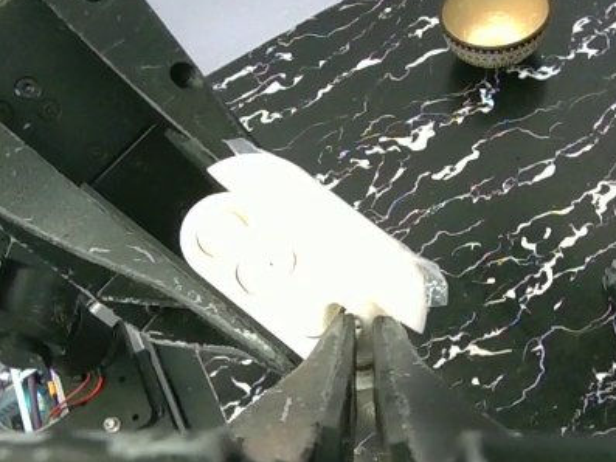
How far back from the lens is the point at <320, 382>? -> 10.4 centimeters.
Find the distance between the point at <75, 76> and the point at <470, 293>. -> 40.5 centimeters.
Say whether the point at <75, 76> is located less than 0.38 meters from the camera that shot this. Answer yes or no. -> Yes.
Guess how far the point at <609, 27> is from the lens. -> 61.7 centimeters.
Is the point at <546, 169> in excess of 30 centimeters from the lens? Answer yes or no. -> Yes.
